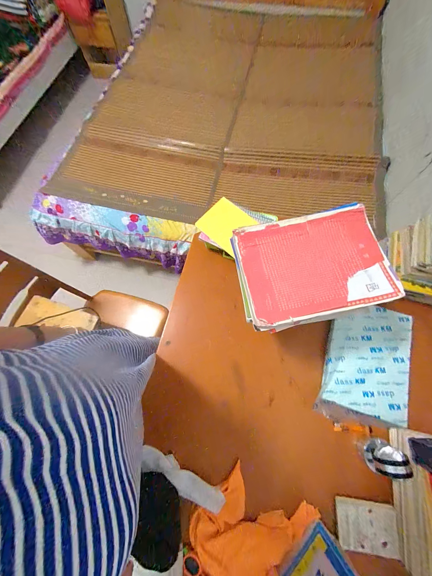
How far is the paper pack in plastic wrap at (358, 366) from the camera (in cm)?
58.9
